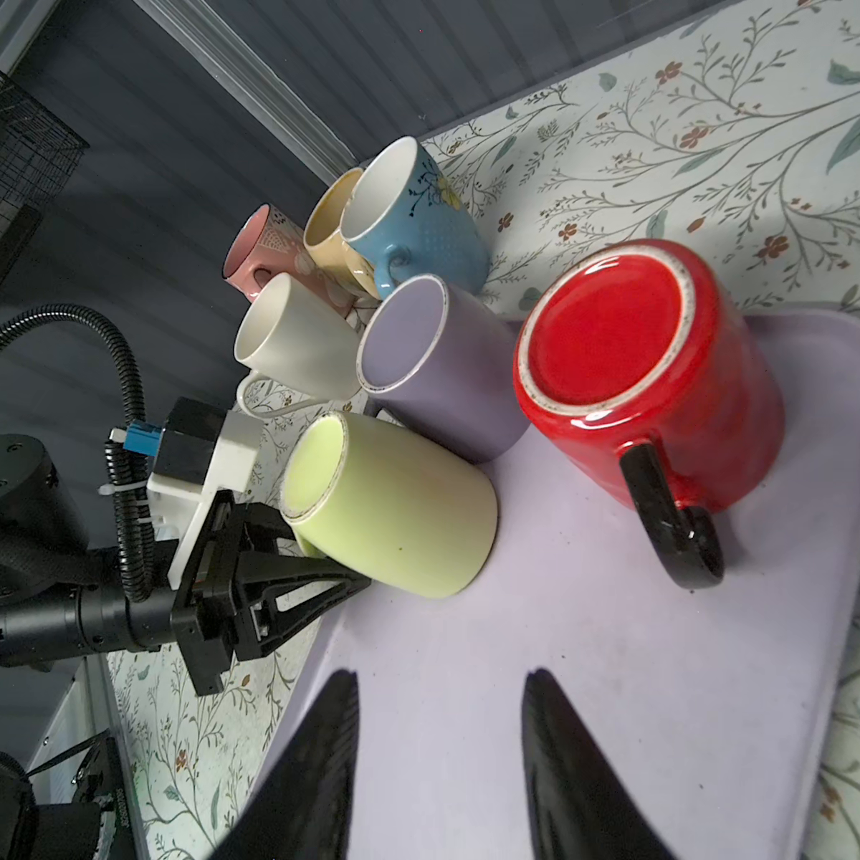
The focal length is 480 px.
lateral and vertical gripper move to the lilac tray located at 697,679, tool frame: 4.0 in right, 3.2 in down
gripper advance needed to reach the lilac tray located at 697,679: 2.5 in
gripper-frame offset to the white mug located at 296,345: 4.5 in left, 1.6 in down, 12.6 in forward
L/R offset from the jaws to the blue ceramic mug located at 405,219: 0.8 in left
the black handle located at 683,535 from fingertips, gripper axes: 3.4 in right, 0.8 in down, 2.7 in forward
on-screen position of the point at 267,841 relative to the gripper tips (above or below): Below
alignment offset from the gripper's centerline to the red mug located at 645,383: 2.7 in right, 1.0 in up
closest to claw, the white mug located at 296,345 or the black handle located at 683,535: The black handle
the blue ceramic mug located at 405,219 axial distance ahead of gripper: 11.3 in
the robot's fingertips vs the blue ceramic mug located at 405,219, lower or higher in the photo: Lower
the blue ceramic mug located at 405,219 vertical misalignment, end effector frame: 2.1 in up
